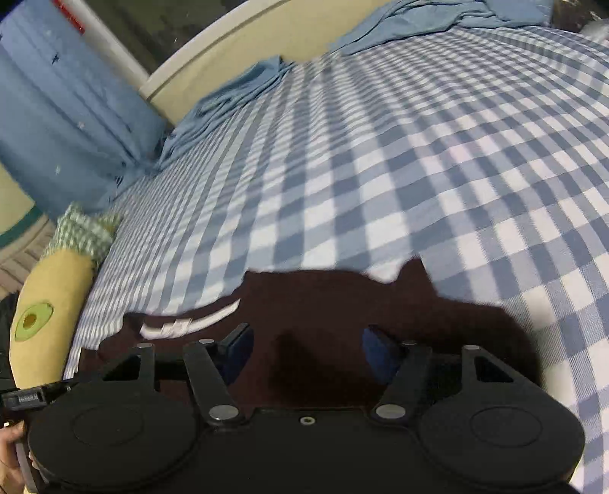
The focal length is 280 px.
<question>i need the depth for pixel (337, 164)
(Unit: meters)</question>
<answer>0.301 meters</answer>
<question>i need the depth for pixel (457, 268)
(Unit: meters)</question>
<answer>0.166 meters</answer>
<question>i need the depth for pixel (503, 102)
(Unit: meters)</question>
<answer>0.224 meters</answer>
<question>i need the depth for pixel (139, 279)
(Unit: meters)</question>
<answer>0.415 meters</answer>
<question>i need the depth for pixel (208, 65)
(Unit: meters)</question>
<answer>0.745 meters</answer>
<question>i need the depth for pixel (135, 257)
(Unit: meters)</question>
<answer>0.497 meters</answer>
